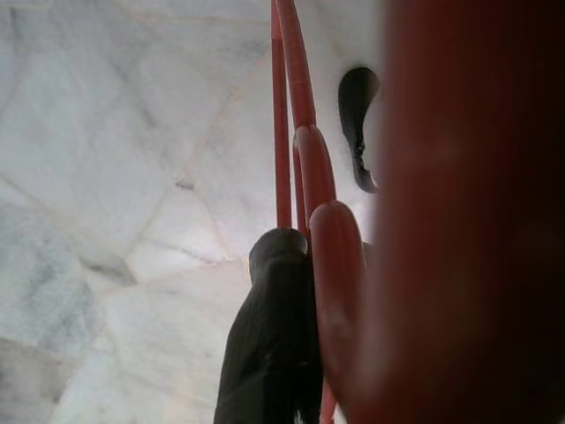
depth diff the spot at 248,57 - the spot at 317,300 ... 48.4 centimeters.
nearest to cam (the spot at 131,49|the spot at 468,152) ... The spot at 468,152.
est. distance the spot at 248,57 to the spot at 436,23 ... 49.6 centimeters.
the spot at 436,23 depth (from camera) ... 11.7 centimeters.
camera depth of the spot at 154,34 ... 57.2 centimeters.
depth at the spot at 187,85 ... 59.0 centimeters.
